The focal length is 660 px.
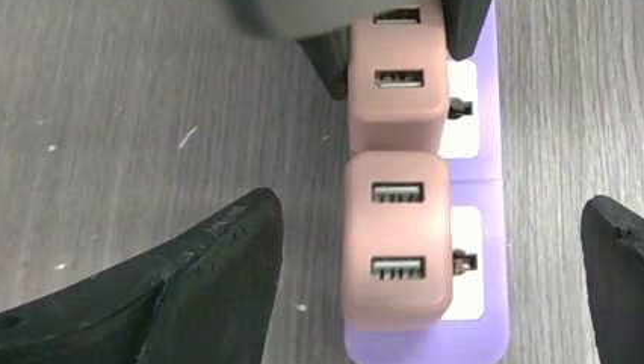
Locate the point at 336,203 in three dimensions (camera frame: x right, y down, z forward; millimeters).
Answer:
(6, 7, 238)

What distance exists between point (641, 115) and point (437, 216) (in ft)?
0.396

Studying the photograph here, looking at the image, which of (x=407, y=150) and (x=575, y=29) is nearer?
(x=407, y=150)

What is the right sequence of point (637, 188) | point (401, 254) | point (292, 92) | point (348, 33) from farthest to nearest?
point (292, 92)
point (637, 188)
point (348, 33)
point (401, 254)

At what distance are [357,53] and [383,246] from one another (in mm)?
50

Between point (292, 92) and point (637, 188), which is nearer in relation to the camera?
point (637, 188)

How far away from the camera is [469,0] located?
0.507 feet

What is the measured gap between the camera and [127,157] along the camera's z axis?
256 millimetres

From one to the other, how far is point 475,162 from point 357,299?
72 mm

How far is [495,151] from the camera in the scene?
20.1 cm

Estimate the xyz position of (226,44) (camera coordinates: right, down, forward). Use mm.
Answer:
(-36, -54, 261)

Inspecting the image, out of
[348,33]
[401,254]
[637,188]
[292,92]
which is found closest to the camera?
[401,254]

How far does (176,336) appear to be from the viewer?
0.097 m

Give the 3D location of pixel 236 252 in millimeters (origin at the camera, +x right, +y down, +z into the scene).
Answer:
(-15, 12, 122)

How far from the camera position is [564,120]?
0.230 meters

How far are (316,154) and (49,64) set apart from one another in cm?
11.3

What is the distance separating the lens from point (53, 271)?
250 mm

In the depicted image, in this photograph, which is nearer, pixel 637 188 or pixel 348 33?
pixel 348 33

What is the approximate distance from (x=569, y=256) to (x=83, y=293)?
16.9 cm

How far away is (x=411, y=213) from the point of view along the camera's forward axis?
0.152 metres

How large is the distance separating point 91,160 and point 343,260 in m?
0.140

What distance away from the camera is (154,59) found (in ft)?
0.869

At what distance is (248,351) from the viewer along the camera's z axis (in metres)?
0.131
